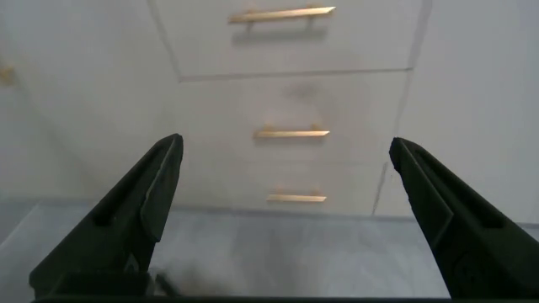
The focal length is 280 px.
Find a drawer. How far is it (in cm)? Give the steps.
Location: (225, 108)
Opposite edges: (176, 123), (394, 117)
Span in the image = sqrt((394 - 176)**2 + (123 - 117)**2) = 218 px
True span ~ 44.7 cm
Distance = focal length * true span / span in the image = 280 * 44.7 / 218 = 57.4 cm
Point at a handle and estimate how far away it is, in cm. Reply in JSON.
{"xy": [251, 16], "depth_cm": 40.7}
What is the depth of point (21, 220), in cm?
99.4
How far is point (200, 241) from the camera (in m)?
0.814
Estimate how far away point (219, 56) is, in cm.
46.8
